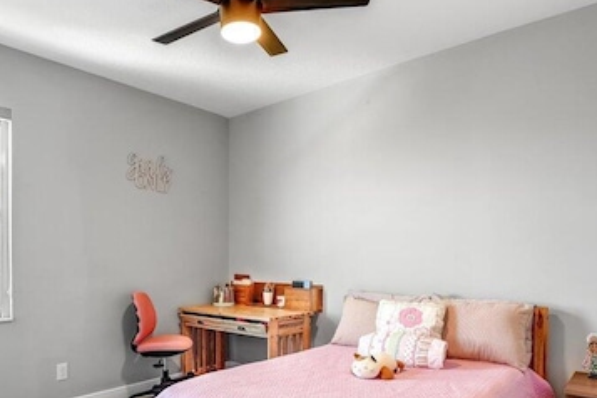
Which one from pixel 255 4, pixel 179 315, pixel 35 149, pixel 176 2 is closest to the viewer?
pixel 255 4

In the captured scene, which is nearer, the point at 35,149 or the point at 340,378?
the point at 340,378

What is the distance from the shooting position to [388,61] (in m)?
3.76

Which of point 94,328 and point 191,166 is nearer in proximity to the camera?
point 94,328

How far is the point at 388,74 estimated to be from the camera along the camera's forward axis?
388 cm

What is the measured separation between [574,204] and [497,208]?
44cm

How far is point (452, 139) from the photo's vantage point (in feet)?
11.5

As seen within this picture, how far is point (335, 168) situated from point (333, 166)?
3 cm

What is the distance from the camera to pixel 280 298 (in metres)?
4.25

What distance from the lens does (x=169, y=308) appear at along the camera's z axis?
4.16m

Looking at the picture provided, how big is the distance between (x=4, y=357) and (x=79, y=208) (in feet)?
4.02

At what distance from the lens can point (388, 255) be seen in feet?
12.2

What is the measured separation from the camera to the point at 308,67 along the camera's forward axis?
380 centimetres

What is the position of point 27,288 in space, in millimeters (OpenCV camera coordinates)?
(-1981, 654, 3154)

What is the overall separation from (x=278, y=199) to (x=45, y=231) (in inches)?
81.5

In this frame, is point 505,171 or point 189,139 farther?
point 189,139

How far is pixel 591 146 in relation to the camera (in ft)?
9.74

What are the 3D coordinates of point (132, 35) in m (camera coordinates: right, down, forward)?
(-1.12, -1.07, 3.19)

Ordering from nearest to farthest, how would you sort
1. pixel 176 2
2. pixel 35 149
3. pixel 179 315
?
pixel 176 2, pixel 35 149, pixel 179 315

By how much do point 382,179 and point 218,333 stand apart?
218 cm

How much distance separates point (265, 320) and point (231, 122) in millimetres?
2345

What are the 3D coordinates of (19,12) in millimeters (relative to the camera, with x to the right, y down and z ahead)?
(-1709, -1119, 2850)

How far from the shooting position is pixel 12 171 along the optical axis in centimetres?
318
